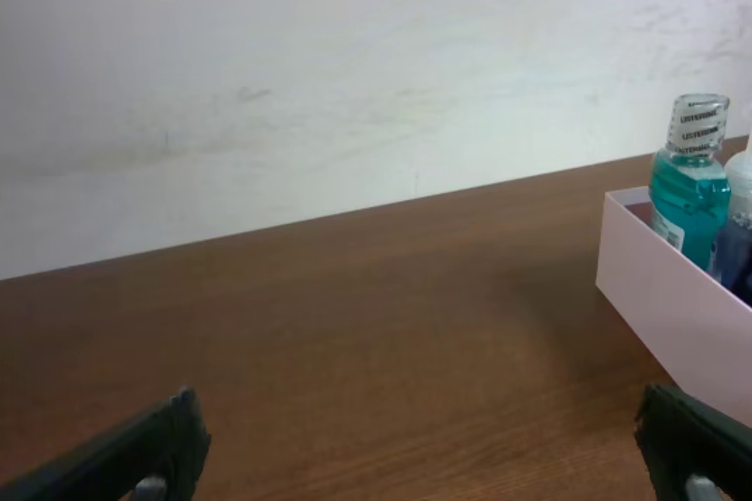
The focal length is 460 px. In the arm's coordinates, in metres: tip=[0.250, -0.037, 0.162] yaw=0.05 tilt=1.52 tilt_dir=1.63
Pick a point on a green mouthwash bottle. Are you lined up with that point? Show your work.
Green mouthwash bottle: pixel (688, 186)
Going straight down, the gripper lands: below the image
Error right in the image ≈ 0.165 m
Error up in the image ≈ 0.208 m
Image right, in the arm's axes = (cos(yaw), sin(yaw)) = (cos(0.05), sin(0.05)) = (0.999, 0.050)
Image up, in the arm's axes = (-sin(yaw), cos(yaw)) = (-0.050, 0.999)
Move = error right * image right + error up * image up = 0.165 * (0.999, 0.050) + 0.208 * (-0.050, 0.999) = (0.154, 0.216) m
Goal = tip + move = (0.250, -0.037) + (0.154, 0.216) = (0.404, 0.179) m
Length of the move = sqrt(0.154^2 + 0.216^2) = 0.265 m
Lined up (within 0.02 m)? 0.265 >= 0.02, so no
